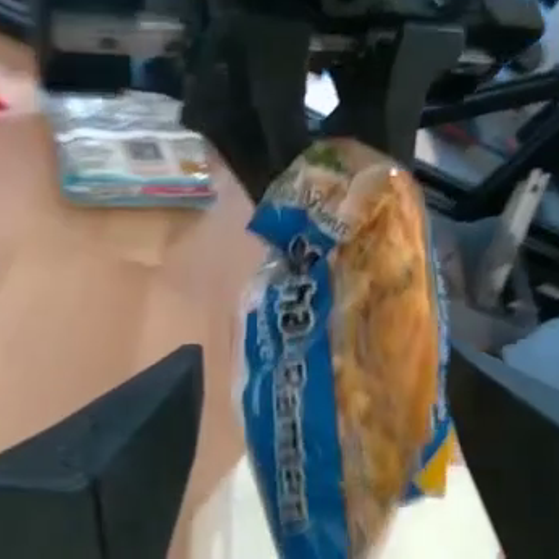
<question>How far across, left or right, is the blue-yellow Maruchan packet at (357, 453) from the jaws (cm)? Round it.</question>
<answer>Right by 1 centimetre.</answer>
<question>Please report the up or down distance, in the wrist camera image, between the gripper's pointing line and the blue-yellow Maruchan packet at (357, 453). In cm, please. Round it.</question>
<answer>Down by 3 centimetres.</answer>
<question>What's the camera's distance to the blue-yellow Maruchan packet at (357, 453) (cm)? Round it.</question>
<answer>12 centimetres.</answer>
